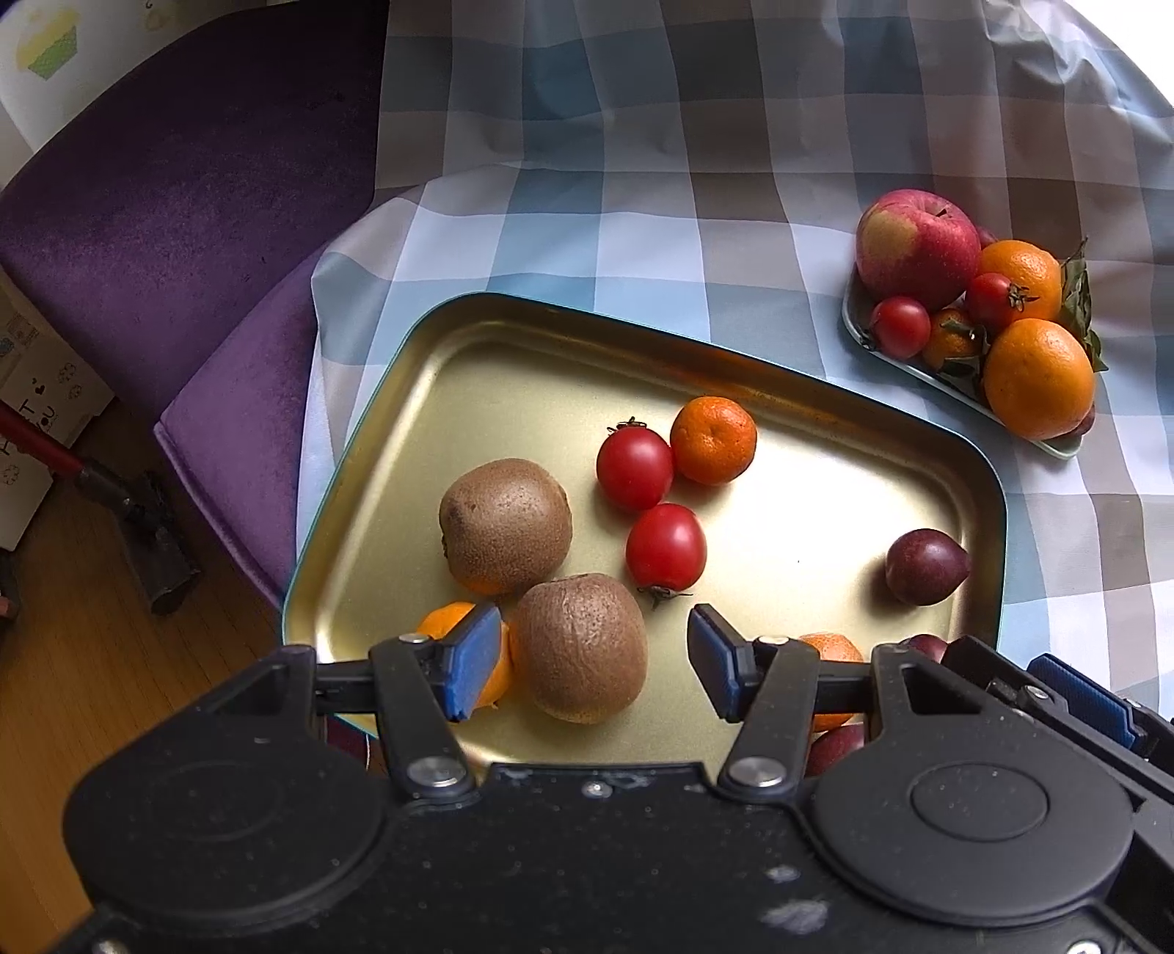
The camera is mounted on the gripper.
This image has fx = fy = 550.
What depth does the camera see the purple chair at 184,221 at in m?
Answer: Approx. 0.250 m.
What depth does the camera see the gold tray at 514,353 at in m?
Answer: Approx. 0.281 m.
What depth does the camera see the mandarin at 714,441 at in m?
Answer: Approx. 0.231 m.
What depth does the camera see the plum at 927,566 at in m?
Answer: Approx. 0.210 m.
